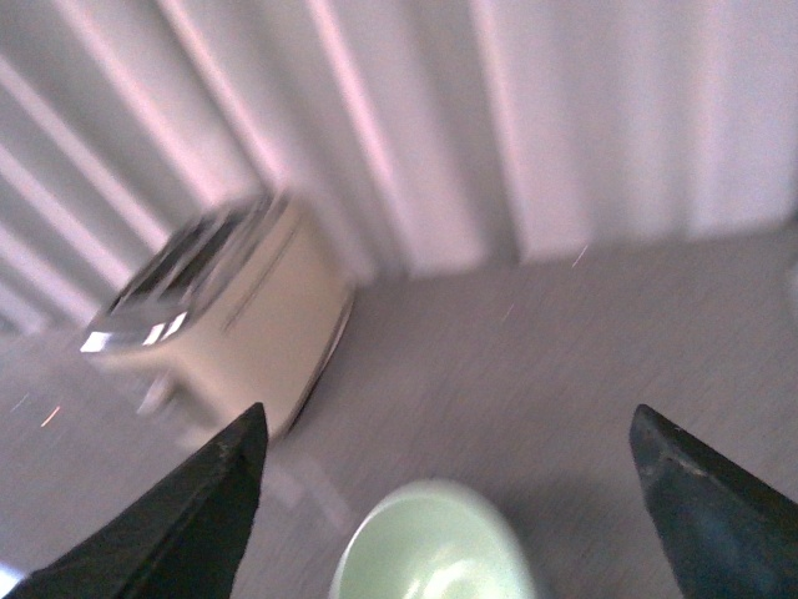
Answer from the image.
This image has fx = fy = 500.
How far off is the green bowl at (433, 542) from the hand's fingertips? [mm] 277 mm
